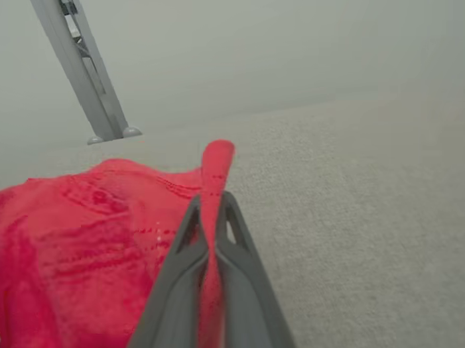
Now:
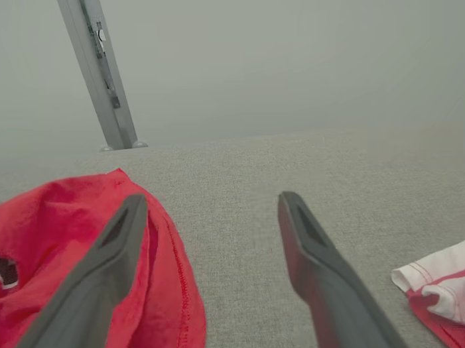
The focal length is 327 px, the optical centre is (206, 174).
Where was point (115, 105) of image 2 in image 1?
[100, 91]
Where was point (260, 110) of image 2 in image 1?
[265, 83]
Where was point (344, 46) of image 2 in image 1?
out of view
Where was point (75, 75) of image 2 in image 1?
[52, 60]
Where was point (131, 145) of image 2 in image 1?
[122, 133]
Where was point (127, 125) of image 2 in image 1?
[115, 111]
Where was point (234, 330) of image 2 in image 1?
out of view
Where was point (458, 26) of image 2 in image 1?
out of view
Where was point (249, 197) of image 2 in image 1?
[264, 199]
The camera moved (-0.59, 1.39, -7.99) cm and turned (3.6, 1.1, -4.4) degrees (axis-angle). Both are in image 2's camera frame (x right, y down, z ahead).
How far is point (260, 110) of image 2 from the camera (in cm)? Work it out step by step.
Same point in image 1: (265, 83)
Lens distortion: small
With the camera's turn undone = (265, 83) rotated by (-3.6, -1.1, 4.4) degrees = (264, 109)
Disparity in x = 264 - 260 = 4 px, too small to triangulate
Depth by eye ≈ 71.7 cm
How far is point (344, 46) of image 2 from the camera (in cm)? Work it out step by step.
Same point in image 1: out of view, so can't triangulate
Depth by eye ≈ 63.5 cm
